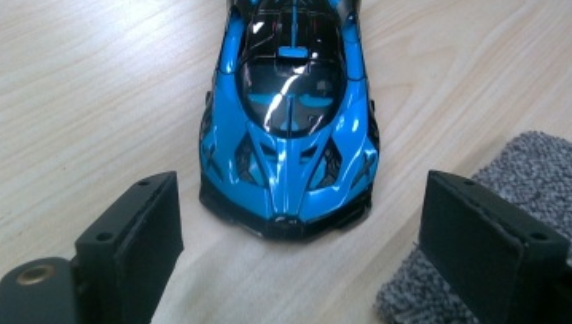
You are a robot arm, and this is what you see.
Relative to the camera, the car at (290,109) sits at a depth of 5.1in.
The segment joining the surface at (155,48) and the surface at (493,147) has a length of 6.9in.
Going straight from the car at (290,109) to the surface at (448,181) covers 2.6in.
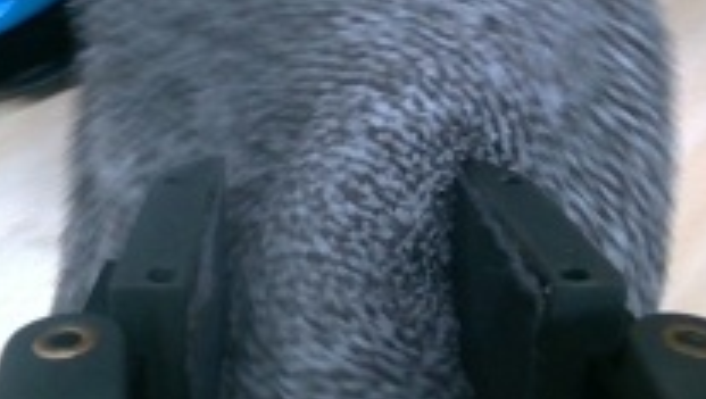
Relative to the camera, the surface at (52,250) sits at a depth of 4.8in.
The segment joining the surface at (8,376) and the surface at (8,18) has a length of 3.0in.
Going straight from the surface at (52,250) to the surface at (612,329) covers 3.6in.
